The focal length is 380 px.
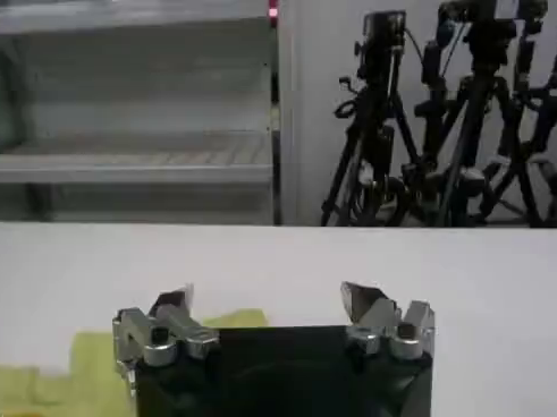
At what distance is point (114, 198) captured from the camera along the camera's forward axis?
4.408ft

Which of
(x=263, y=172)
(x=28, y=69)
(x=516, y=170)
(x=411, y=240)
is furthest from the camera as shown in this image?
(x=28, y=69)

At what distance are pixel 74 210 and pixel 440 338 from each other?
1.406 m

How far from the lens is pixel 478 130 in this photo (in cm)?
101.4

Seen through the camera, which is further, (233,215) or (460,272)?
(233,215)

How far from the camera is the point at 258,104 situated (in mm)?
1209

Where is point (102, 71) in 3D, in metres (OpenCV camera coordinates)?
(-0.576, -0.446, 1.205)

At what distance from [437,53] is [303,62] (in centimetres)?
46.4

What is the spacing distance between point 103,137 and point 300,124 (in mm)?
666

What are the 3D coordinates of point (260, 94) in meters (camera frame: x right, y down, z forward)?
(-0.059, -0.360, 1.196)

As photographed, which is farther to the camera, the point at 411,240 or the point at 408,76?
the point at 408,76

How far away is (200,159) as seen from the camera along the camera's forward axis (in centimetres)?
100.5

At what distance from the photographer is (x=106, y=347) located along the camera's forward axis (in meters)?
0.284

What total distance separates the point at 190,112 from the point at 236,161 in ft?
1.243

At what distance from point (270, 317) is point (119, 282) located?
0.527 ft

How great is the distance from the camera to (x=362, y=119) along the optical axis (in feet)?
3.057

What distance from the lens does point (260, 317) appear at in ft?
1.021

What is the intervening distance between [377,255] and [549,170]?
3.255 feet

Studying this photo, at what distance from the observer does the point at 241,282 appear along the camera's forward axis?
14.19 inches

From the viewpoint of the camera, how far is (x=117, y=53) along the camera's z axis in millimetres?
1179

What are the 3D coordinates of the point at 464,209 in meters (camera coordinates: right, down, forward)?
(0.516, 0.002, 1.065)

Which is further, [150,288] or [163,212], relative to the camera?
[163,212]

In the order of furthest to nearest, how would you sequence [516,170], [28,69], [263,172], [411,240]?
[28,69] > [516,170] > [263,172] > [411,240]
